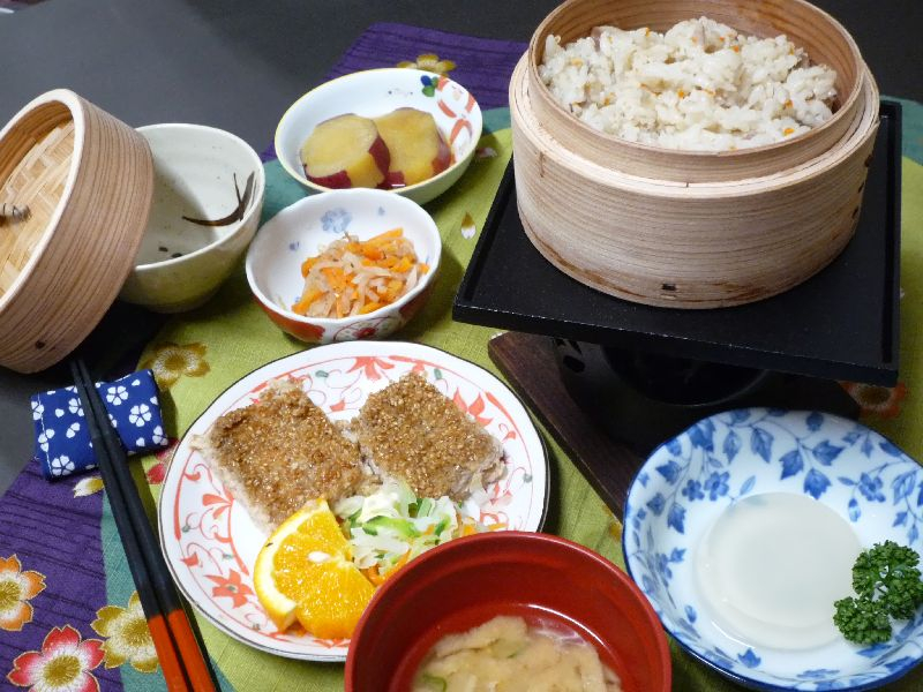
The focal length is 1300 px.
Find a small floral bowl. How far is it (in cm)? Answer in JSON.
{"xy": [382, 102], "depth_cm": 87.7}
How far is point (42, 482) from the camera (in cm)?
68.5
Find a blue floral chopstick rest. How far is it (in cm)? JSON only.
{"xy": [75, 431], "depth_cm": 68.2}
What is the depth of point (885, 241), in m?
0.602
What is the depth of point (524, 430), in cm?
65.4
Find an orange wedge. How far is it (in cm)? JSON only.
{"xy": [312, 576], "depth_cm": 59.5}
